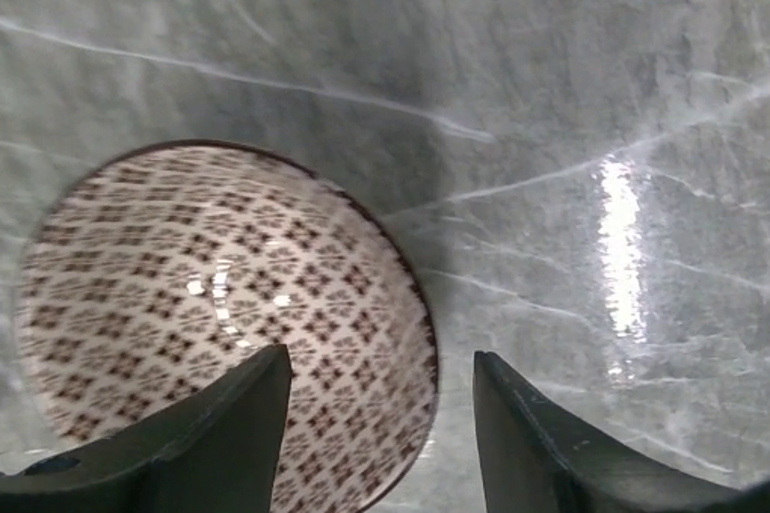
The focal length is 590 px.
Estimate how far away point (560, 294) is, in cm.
20.7
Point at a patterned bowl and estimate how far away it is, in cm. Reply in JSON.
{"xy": [197, 254], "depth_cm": 19.8}
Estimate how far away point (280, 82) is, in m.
0.193
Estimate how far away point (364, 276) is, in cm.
19.6
